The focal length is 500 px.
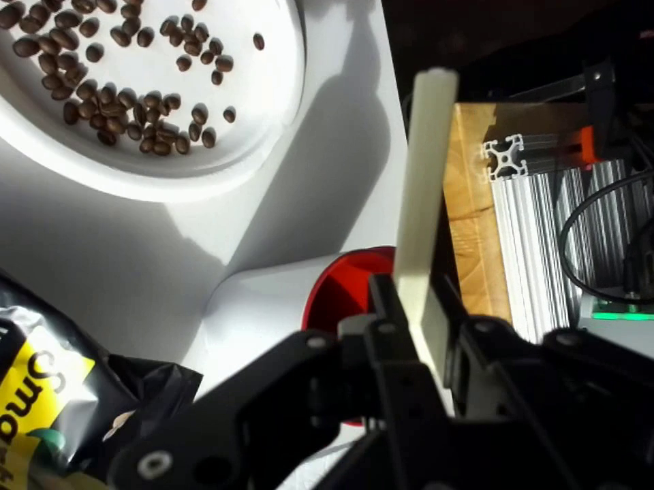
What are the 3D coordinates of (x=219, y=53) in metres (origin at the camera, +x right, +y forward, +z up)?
(-0.071, 0.330, 0.127)

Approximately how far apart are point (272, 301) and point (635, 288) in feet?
1.454

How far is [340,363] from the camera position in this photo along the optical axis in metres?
0.121

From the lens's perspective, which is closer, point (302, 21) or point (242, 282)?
point (242, 282)

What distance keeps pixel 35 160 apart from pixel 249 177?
119mm

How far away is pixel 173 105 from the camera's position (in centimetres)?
30.4

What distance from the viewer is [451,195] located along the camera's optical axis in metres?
0.467

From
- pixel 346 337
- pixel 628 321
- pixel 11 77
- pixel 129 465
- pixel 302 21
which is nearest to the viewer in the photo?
pixel 129 465

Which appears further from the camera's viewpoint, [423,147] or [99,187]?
[99,187]

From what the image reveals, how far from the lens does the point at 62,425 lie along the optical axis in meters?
0.206

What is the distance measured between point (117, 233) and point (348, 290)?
0.446 feet

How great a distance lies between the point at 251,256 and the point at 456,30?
1.708 metres

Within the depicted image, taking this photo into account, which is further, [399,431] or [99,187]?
[99,187]

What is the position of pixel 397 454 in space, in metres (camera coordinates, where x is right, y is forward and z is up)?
(0.011, 0.077, -0.032)

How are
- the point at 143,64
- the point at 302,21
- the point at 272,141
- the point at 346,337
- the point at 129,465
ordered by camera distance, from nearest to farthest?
the point at 129,465 → the point at 346,337 → the point at 143,64 → the point at 272,141 → the point at 302,21

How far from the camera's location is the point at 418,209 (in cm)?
15.1

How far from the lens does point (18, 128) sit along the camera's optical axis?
0.233 meters

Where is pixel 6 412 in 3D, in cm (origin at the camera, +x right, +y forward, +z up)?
(-12.5, 19.3, -6.5)

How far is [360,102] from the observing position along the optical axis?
16.49 inches

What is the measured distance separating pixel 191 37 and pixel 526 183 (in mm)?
304

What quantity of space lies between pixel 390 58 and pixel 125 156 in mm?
269

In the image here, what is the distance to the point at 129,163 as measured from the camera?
272 mm

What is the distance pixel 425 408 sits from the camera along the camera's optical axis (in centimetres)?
9.1
